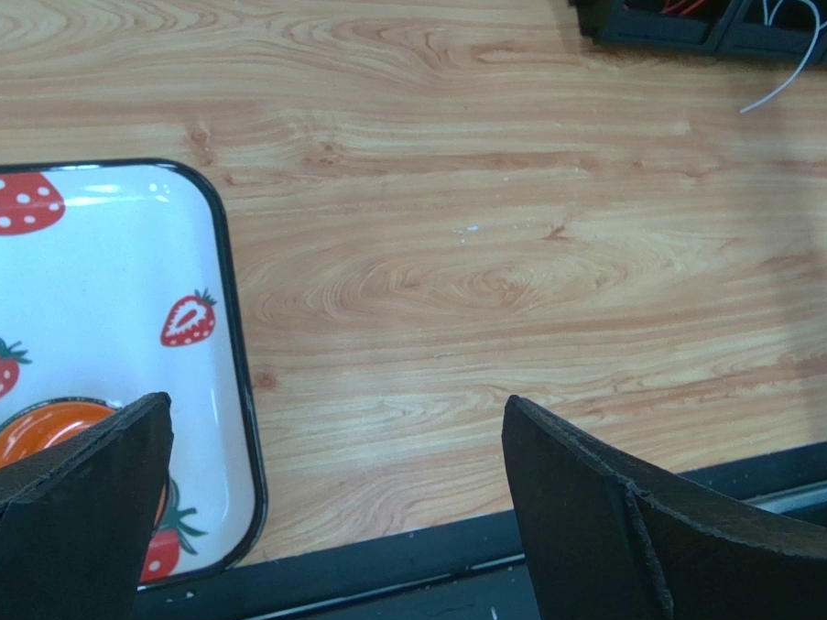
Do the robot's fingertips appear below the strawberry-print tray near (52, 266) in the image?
Yes
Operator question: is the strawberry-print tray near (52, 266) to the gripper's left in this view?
Yes
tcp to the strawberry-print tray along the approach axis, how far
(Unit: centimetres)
18.9 centimeters
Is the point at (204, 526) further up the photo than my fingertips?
No
